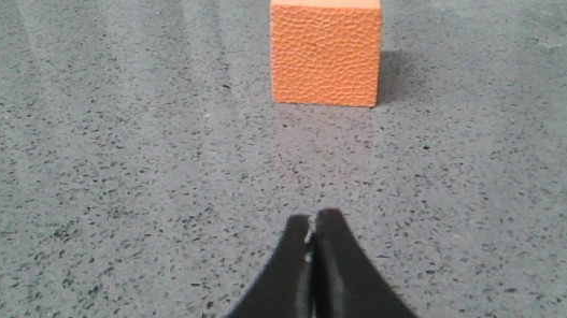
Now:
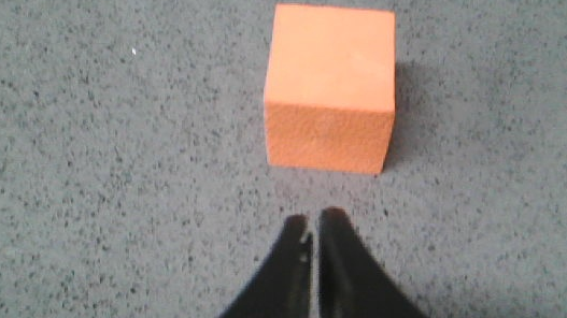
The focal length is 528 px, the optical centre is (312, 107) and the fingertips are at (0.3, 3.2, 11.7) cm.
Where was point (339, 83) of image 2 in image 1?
out of view
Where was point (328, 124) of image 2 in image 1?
[325, 32]
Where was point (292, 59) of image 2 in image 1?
out of view
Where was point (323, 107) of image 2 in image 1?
[320, 8]
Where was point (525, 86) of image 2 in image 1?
[501, 62]
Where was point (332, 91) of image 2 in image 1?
[328, 1]
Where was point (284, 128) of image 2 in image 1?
[288, 41]
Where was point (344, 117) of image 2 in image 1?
[339, 20]
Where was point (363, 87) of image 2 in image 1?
out of view
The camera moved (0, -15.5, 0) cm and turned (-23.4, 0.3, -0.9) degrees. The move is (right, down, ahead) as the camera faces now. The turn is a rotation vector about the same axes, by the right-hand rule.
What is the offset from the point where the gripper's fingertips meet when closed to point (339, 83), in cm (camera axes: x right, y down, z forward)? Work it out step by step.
Match in image 1: out of view, so can't triangulate
Depth ≈ 23.5 cm
Right of the camera = (x − centre x) × depth ÷ focal length = (339 − 312) × 23.5 ÷ 528 = 1.2 cm
Down from the camera = (y − centre y) × depth ÷ focal length = (83 − 107) × 23.5 ÷ 528 = -1.1 cm
Offset = (right, down, depth) − fingertips = (1.2, -1.1, 23.5) − (0.3, 3.2, 11.7) = (0.9, -4.3, 11.8) cm
Would the fingertips close on that exact spot? no
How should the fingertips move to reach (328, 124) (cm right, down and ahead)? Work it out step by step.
Match in image 1: (325, 32)
Lens distortion: small
Corrected for the turn = (325, 32) rotated by (23.4, -0.3, 0.9) degrees = (327, -216)
Disparity in y = -216 − 124 = -340 px
Pixels from centre = -216 − 107 = -323 px
Depth = (focal length × move down − pixels from centre × move ahead) ÷ disparity = (528 × (-15.5) − (-323) × 0) ÷ (-340) = (-8184 − 0) ÷ (-340) = -8184 ÷ (-340) = 24.1 cm
Right of the camera = (x − centre x) × depth ÷ focal length = (328 − 312) × 24.1 ÷ 528 = 0.7 cm
Down from the camera = (y − centre y) × depth ÷ focal length = (124 − 107) × 24.1 ÷ 528 = 0.8 cm
Offset = (right, down, depth) − fingertips = (0.7, 0.8, 24.1) − (0.3, 3.2, 11.7) = (0.4, -2.4, 12.4) cm
Would the fingertips close on that exact spot? no
